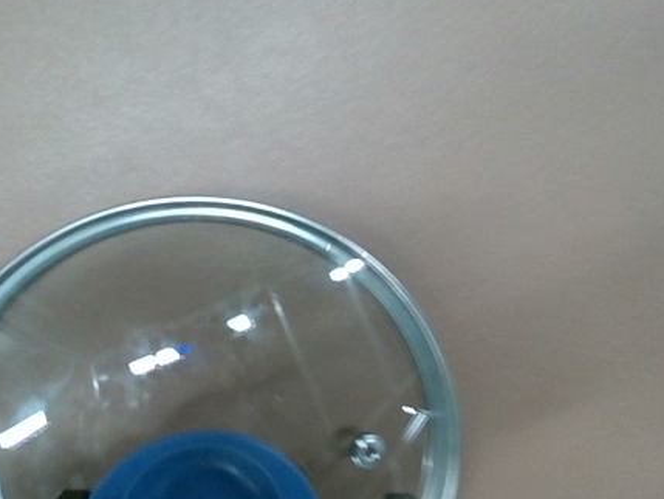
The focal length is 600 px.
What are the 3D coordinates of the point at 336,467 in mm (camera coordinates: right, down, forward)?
(2, 78, 211)

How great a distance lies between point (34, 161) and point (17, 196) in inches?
0.47

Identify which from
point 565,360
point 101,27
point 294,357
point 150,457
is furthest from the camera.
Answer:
point 565,360

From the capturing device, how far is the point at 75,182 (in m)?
0.184

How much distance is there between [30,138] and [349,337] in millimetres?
121

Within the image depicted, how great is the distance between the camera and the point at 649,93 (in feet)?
0.719

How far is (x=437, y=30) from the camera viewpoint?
0.663 feet

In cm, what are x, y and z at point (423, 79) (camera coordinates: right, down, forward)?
(2.9, -5.5, 20.3)

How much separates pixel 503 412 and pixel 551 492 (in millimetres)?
39

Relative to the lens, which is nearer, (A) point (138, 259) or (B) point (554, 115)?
(A) point (138, 259)

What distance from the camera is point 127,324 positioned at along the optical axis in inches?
7.53

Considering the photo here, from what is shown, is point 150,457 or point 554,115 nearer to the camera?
point 150,457

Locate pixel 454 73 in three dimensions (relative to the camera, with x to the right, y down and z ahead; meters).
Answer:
(0.040, -0.057, 0.205)

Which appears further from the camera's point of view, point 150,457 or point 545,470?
point 545,470

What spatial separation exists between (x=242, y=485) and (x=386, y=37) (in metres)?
0.145

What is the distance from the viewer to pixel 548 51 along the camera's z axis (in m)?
0.210

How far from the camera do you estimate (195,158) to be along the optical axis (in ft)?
0.626

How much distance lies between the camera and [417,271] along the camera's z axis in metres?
0.210

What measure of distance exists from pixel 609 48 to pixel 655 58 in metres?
0.017

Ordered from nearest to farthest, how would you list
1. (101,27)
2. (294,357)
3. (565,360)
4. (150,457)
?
(150,457), (101,27), (294,357), (565,360)

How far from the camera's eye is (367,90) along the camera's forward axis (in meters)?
0.200

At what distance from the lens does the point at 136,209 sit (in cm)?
18.8

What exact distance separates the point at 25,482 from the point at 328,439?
10.4 centimetres
